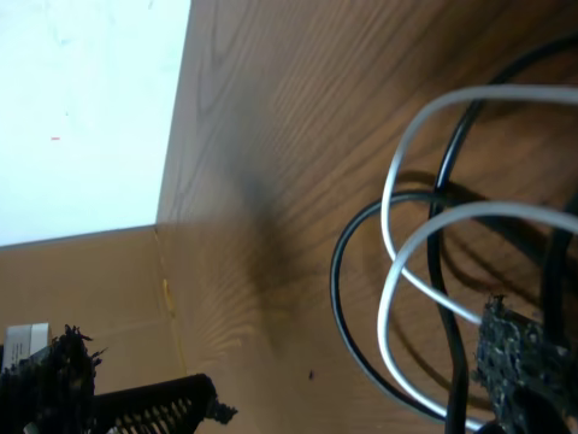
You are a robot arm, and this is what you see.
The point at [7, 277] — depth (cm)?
74.3 centimetres.

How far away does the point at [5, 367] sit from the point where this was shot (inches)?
8.4 inches.

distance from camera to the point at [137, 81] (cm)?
49.9 centimetres.

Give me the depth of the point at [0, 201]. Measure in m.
0.636 metres.

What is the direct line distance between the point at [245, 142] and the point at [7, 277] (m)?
0.686 metres.

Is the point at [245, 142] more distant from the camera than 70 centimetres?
No.

